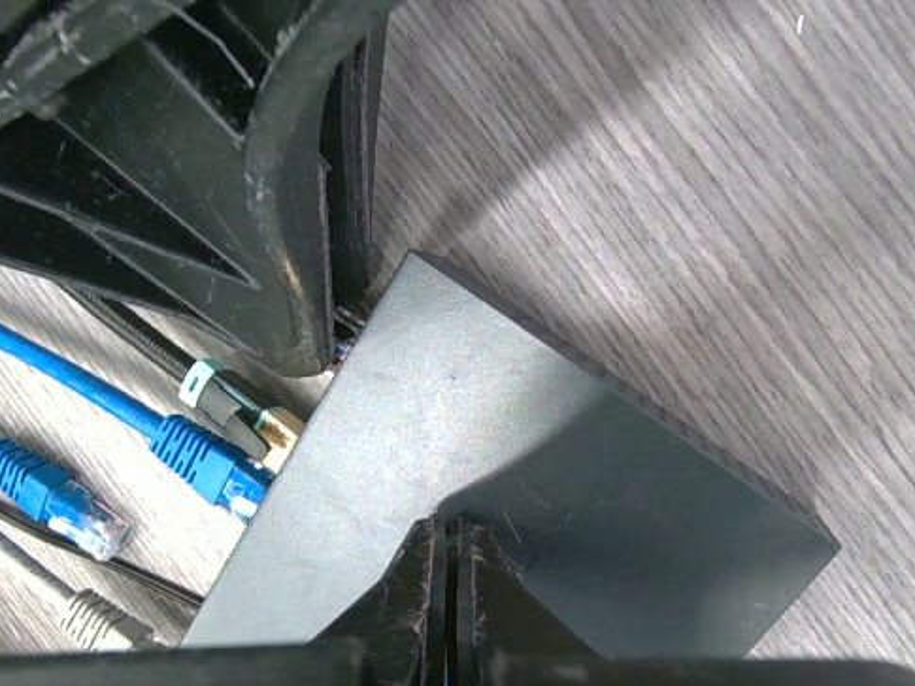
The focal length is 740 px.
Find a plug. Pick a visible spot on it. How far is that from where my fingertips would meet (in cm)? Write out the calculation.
Where the fingertips would meet: pixel (456, 540), depth ≈ 14.9 cm
Plug: pixel (38, 485), depth ≈ 19.6 cm
Forward = object depth - fingertip depth = 19.6 - 14.9 = 4.7 cm
Right of the fingertips ≈ -11.3 cm
Down from the fingertips ≈ -0.9 cm
Distance = √(forward² + right² + down²) = √(4.7² + (-11.3)² + (-0.9)²) = 12.3 cm
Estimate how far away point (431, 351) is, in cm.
14.5
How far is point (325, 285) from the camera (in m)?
0.131
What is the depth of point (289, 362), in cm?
15.3
